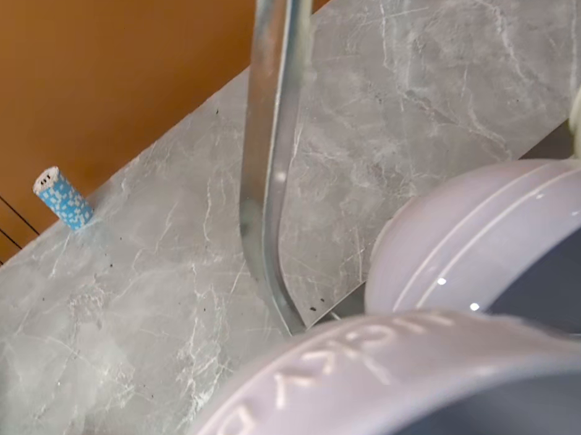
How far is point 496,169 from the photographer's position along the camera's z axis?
191 millimetres

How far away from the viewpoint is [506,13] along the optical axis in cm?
47.1

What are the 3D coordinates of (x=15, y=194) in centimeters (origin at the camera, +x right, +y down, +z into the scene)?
(-37.6, -3.5, 50.3)

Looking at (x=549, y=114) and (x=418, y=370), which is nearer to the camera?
(x=418, y=370)

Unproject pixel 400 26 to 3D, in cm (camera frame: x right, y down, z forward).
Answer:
(10.3, -18.4, 51.5)

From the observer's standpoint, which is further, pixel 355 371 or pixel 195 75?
pixel 195 75

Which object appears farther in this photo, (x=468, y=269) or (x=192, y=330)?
(x=192, y=330)

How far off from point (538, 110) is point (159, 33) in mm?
400

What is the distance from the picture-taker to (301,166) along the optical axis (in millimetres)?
427

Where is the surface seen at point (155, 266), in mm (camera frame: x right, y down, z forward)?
(-135, 45, 399)

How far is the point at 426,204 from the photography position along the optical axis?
19.3 centimetres

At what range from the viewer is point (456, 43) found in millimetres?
468

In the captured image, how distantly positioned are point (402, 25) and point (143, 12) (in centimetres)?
29.3

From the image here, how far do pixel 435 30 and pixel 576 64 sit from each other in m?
0.128

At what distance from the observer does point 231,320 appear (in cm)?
33.7

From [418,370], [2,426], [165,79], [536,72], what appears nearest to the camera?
[418,370]

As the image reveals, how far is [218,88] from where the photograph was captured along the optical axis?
62.0cm

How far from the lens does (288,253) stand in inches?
14.35

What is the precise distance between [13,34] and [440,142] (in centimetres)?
44.9

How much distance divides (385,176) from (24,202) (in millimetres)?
460

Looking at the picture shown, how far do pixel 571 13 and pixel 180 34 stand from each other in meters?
0.382

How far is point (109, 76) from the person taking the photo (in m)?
0.515

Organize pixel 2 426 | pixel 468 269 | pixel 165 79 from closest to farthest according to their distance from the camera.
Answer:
pixel 468 269
pixel 2 426
pixel 165 79
